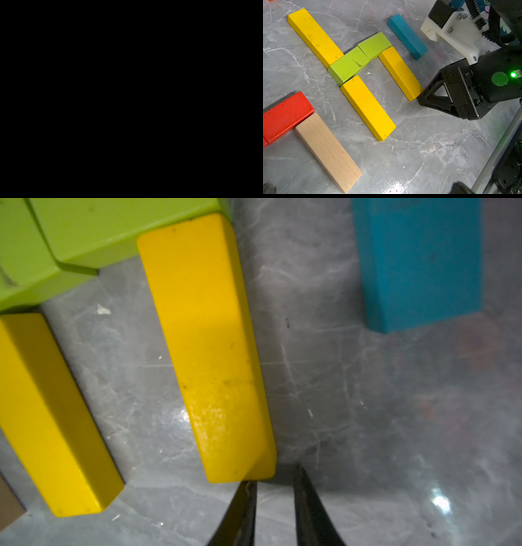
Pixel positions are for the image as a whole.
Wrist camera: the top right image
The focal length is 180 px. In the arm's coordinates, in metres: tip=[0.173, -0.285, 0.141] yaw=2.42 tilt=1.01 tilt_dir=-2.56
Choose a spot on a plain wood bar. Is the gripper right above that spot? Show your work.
Plain wood bar: at (328, 152)
Where the gripper would land: (321, 191)
Error right in the picture ~ 0.000 m
Error up in the picture ~ 0.038 m
Picture right, in the arm's axes = (cos(yaw), sin(yaw)) = (cos(2.42), sin(2.42)) = (-0.751, 0.661)
Picture up, in the arm's axes = (-sin(yaw), cos(yaw)) = (-0.661, -0.751)
Move = error right * picture right + error up * picture up = 0.000 * (-0.751, 0.661) + 0.038 * (-0.661, -0.751) = (-0.025, -0.029) m
Target = tip + move = (0.173, -0.285) + (-0.025, -0.029) = (0.148, -0.314) m
Distance to move = sqrt((-0.025)**2 + (-0.029)**2) = 0.038 m
Lined up (within 0.02 m)? 0.038 >= 0.02, so no
